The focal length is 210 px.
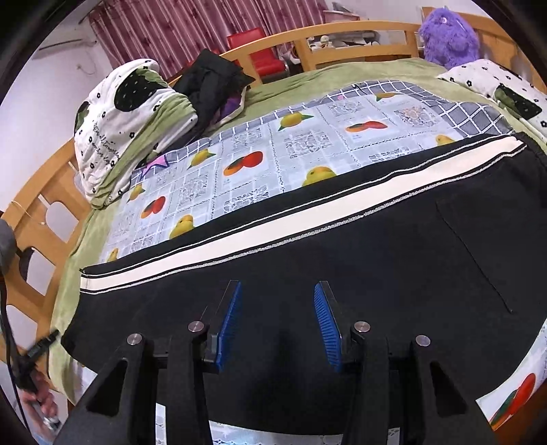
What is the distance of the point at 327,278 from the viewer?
192 millimetres

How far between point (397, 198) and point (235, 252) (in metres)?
0.197

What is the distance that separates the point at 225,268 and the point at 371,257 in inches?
6.24

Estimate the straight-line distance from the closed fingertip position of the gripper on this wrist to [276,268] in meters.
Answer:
0.086

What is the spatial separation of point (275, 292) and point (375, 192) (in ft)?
0.505

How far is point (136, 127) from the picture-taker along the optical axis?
1.691ft

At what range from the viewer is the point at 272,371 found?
0.504ft

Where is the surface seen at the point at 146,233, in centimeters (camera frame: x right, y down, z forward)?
(-27.4, 0.1, 38.0)

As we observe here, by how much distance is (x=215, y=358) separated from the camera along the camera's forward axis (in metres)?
0.064

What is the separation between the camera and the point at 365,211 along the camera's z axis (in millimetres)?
212

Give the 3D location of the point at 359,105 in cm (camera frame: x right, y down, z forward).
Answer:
(18.4, -28.8, 38.8)

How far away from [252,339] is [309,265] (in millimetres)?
90

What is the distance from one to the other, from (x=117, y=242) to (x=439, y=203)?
0.630 meters

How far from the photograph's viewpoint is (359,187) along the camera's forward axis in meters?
0.229

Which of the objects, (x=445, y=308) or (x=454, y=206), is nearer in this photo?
(x=445, y=308)

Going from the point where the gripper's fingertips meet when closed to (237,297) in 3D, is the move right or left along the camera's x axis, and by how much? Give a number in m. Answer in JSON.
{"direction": "left", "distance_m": 0.022}

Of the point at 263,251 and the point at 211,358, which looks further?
the point at 263,251

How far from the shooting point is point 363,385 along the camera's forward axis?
0.048 m

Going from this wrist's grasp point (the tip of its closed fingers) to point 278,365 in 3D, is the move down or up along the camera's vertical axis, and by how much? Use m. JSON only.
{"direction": "down", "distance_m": 0.076}

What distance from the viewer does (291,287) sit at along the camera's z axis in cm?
19.8

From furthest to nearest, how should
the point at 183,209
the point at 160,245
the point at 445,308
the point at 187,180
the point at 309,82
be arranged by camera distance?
the point at 309,82 > the point at 187,180 > the point at 183,209 > the point at 160,245 > the point at 445,308

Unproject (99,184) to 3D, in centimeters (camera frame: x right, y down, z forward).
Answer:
(-72.0, -19.8, 61.1)

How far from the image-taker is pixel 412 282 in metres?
0.155

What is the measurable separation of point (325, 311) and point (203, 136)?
684 millimetres

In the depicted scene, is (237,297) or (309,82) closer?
(237,297)

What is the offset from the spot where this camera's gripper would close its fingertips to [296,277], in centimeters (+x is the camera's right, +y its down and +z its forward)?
(1.7, 0.6, 7.4)

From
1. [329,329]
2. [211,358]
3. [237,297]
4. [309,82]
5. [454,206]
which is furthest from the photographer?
[309,82]
